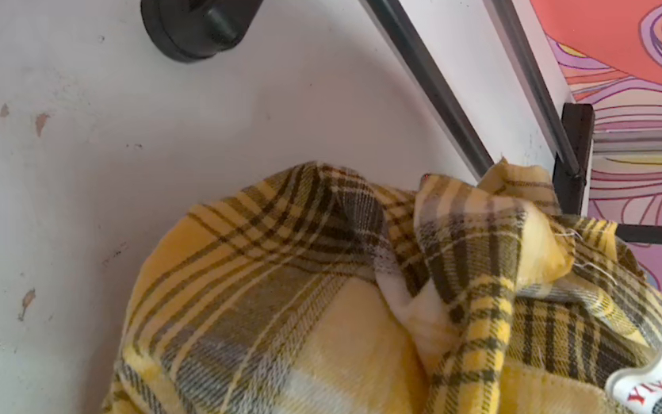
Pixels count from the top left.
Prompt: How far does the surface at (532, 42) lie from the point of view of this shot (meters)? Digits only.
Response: 0.638

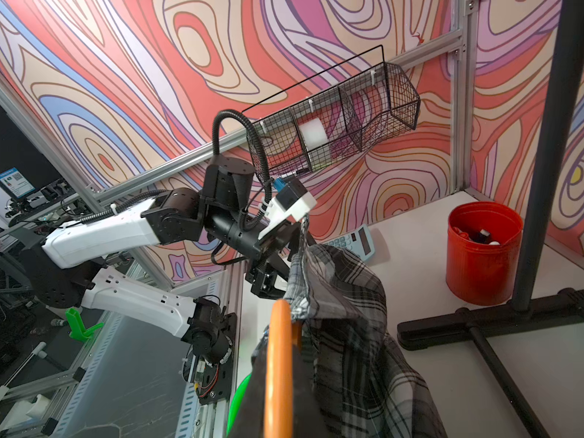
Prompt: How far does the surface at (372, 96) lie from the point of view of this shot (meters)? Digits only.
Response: 0.634

